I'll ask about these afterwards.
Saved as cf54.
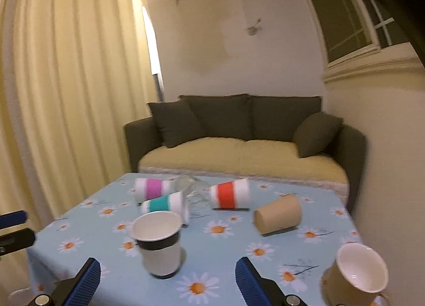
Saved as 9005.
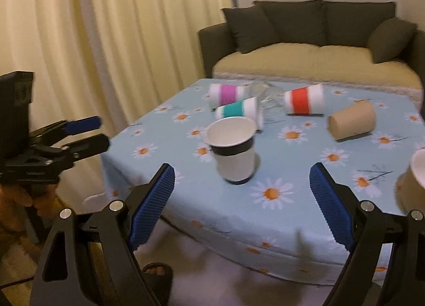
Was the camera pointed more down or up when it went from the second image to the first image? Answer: up
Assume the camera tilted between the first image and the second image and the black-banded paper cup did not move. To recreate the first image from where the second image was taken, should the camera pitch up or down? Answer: up
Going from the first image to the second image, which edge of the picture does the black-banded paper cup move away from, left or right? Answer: left
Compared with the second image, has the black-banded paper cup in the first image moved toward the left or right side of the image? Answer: left
